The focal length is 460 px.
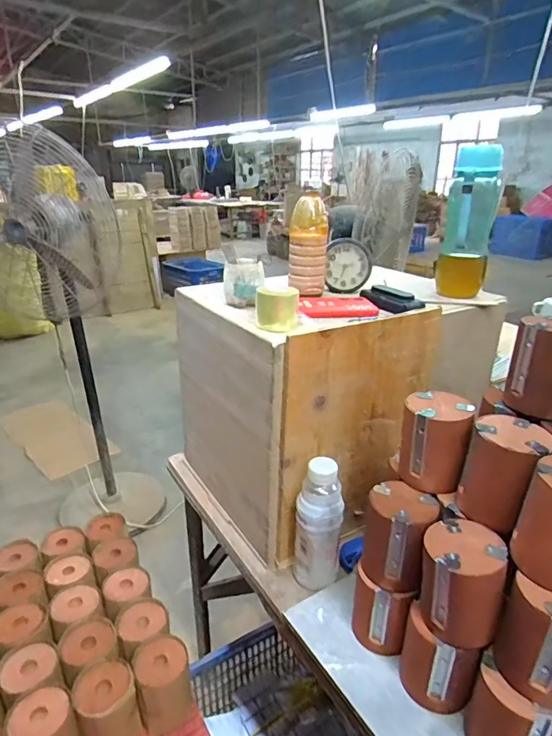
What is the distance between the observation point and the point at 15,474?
2062 mm

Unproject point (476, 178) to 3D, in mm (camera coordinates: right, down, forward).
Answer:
(299, -283, 686)

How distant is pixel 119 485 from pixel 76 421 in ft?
2.082

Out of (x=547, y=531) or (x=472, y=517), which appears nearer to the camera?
(x=547, y=531)

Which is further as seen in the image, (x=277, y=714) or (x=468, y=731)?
(x=277, y=714)

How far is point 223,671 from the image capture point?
3.542 feet

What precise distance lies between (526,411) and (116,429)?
2.481 meters

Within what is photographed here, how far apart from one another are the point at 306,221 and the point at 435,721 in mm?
658

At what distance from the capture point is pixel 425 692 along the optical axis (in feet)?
1.681

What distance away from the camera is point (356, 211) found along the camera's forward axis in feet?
4.944

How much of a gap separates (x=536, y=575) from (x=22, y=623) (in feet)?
2.566

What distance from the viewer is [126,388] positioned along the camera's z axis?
9.248 feet

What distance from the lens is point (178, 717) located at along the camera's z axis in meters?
0.695

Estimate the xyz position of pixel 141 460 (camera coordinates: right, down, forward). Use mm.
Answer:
(-704, 484, 2399)

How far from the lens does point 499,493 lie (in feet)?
1.547

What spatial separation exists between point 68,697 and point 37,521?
132.8cm

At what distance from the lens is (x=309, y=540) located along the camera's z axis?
638 millimetres

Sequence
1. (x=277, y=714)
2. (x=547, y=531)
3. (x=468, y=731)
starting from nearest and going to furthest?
(x=547, y=531) < (x=468, y=731) < (x=277, y=714)

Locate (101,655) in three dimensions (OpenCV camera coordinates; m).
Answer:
(-0.276, 0.454, 0.726)

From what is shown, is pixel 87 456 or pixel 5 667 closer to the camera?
pixel 5 667

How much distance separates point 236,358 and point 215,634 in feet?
3.476

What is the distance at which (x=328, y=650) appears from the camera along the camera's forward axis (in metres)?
0.574

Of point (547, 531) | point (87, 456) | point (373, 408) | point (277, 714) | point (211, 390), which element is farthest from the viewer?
point (87, 456)
